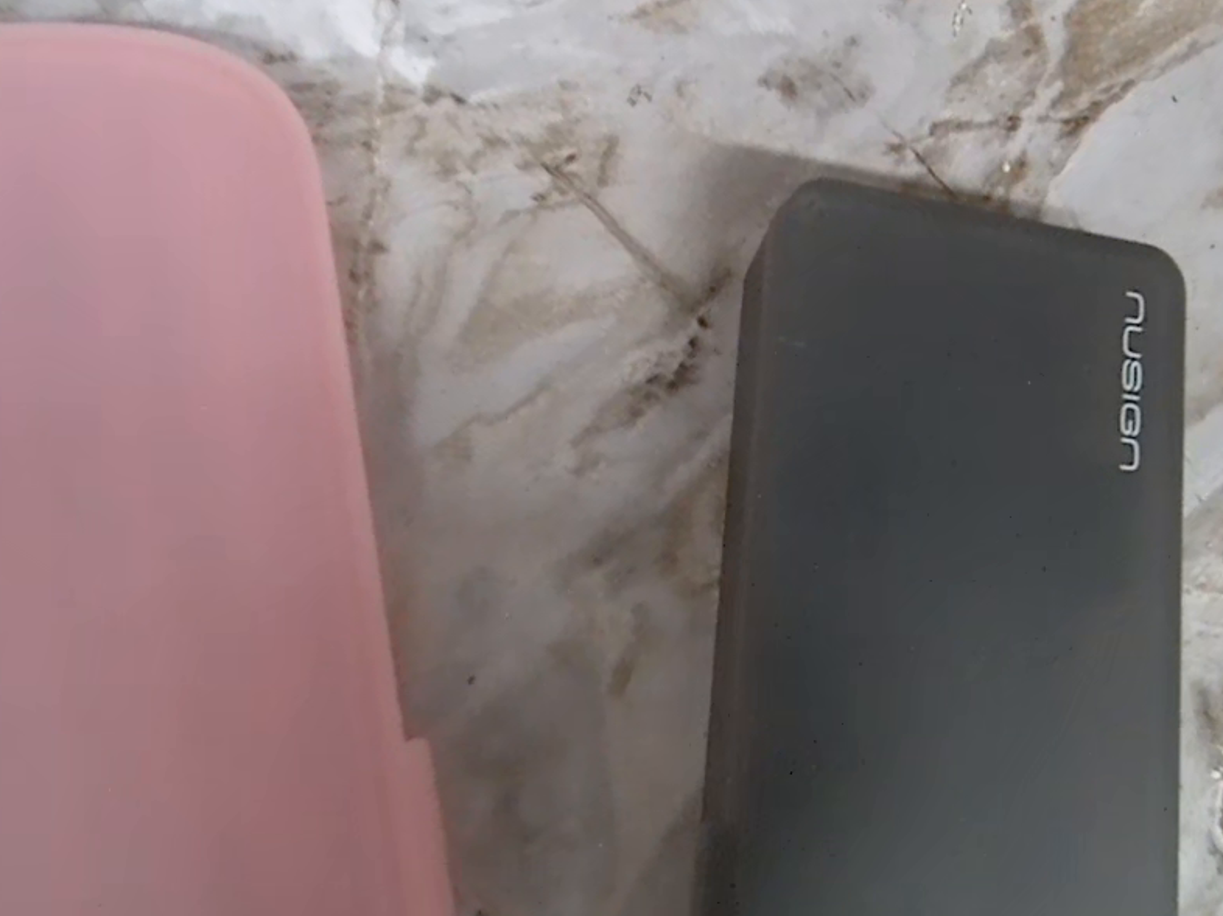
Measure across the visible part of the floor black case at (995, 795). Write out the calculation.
Physical size: about 7.0 cm
Edge pixels: (703, 791), (1179, 798)
Size in the image = sqrt((1179 - 703)^2 + (798 - 791)^2) = 476 px
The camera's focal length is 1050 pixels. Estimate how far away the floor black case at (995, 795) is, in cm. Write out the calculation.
Depth = focal length * physical size / size in the image = 1050 * 7.0 / 476 = 15.4 cm
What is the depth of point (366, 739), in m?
0.136
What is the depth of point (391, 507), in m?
0.157
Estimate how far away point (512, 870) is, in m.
0.155
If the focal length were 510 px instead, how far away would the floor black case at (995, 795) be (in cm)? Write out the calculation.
Depth = focal length * physical size / size in the image = 510 * 7.0 / 476 = 7.5 cm
